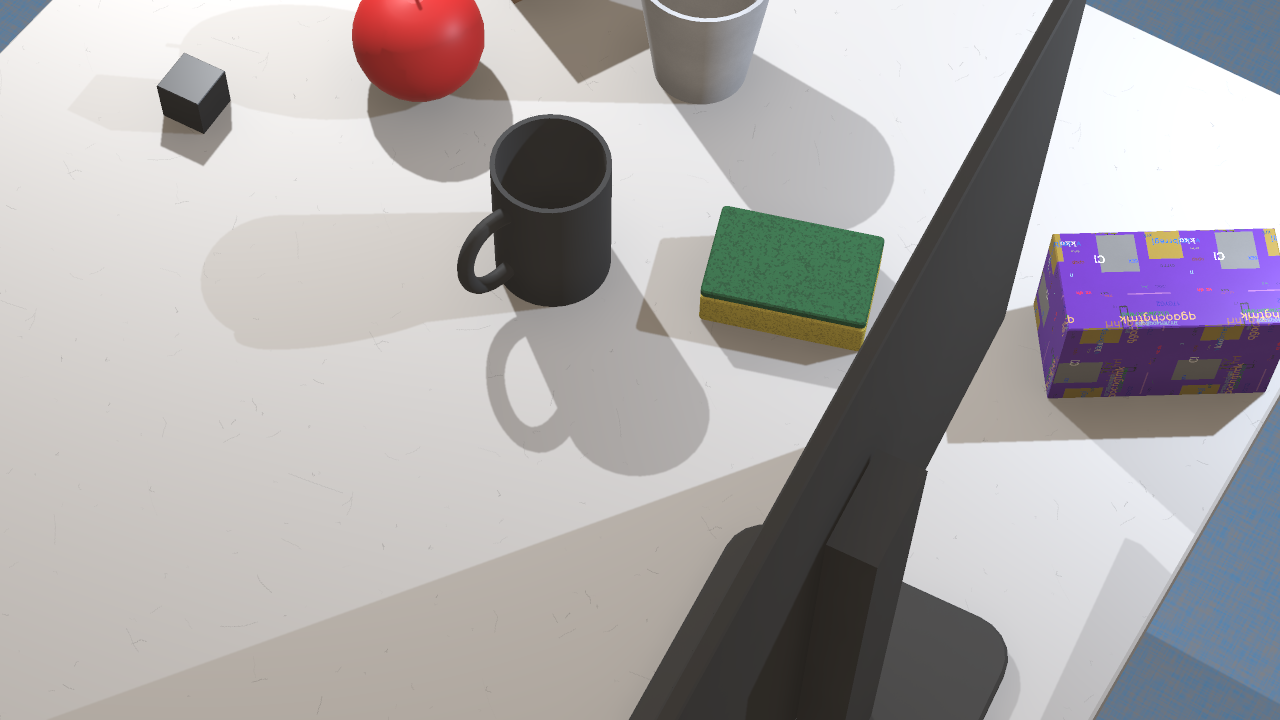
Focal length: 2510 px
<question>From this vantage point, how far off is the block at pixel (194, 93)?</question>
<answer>Roughly 1.55m.</answer>
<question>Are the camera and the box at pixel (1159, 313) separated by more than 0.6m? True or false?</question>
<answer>True</answer>
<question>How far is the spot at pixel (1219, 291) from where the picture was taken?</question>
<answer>Its depth is about 1.43m.</answer>
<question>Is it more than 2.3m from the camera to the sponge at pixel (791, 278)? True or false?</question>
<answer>False</answer>
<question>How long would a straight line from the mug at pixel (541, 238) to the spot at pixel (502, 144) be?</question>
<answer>Approximately 0.06m.</answer>
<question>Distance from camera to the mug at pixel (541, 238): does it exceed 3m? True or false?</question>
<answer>False</answer>
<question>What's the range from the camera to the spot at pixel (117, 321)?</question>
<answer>Roughly 1.49m.</answer>
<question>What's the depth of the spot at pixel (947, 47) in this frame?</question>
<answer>Approximately 1.61m.</answer>
